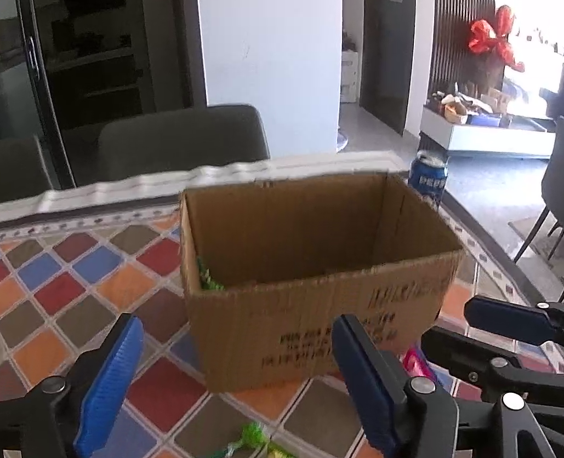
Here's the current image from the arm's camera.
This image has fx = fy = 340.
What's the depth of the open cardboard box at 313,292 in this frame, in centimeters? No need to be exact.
Close to 23 centimeters.

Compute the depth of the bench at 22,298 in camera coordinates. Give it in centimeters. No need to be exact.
Depth: 37 centimeters.

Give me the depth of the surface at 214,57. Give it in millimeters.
The depth is 1177 millimeters.

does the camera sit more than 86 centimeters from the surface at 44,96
Yes

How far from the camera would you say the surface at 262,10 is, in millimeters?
That's 1113 millimeters.

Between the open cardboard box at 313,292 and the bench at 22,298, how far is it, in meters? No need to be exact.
The distance is about 0.41 meters.

